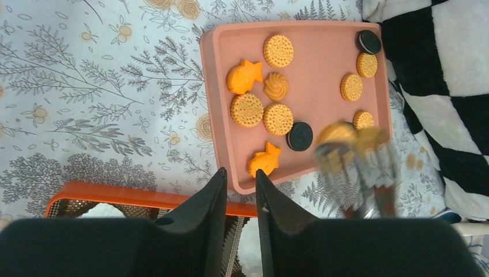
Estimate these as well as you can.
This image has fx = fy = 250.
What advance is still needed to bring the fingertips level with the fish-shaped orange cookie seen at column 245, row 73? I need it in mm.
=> 200 mm
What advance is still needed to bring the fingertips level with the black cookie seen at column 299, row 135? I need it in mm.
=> 171 mm
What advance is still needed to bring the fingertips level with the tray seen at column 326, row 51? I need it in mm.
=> 299 mm
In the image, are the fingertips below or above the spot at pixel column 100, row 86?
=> below
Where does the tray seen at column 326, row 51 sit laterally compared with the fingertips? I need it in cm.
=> right by 13.7 cm
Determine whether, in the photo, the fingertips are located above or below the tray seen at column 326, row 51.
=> below
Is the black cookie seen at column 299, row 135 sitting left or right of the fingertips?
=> right
